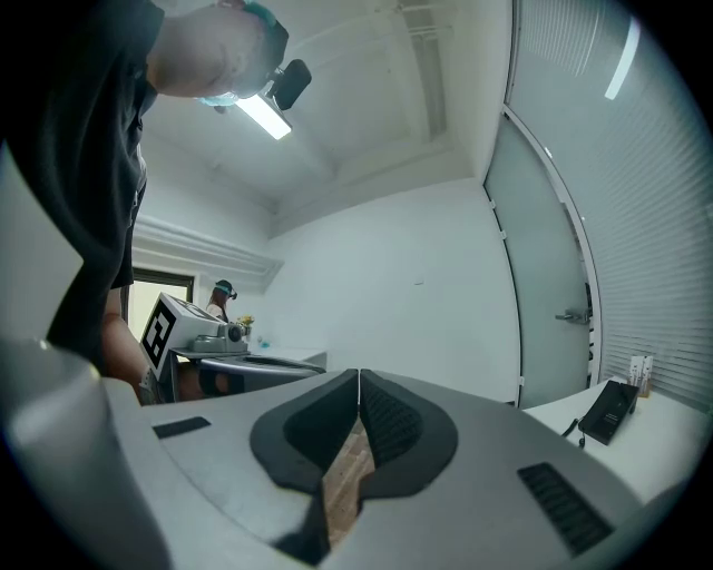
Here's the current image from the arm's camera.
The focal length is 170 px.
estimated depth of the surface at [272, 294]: 2511 millimetres
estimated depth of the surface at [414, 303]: 1631 millimetres
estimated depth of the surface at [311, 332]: 2089 millimetres
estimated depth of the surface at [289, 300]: 2334 millimetres
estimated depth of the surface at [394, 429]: 63 millimetres
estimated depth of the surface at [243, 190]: 2285 millimetres
